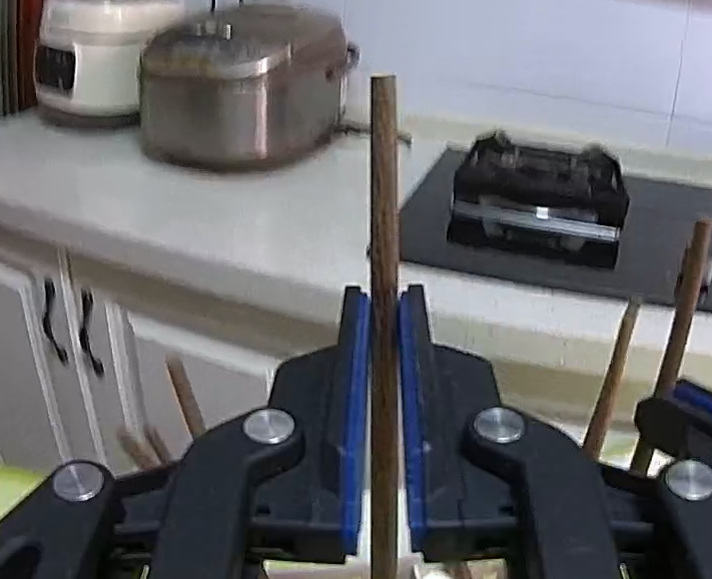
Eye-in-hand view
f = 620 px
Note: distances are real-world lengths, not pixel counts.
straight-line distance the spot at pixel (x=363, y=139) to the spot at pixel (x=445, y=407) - 0.96 m
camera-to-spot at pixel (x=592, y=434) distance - 0.24 m
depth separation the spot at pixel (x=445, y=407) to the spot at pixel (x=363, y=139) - 0.92 m
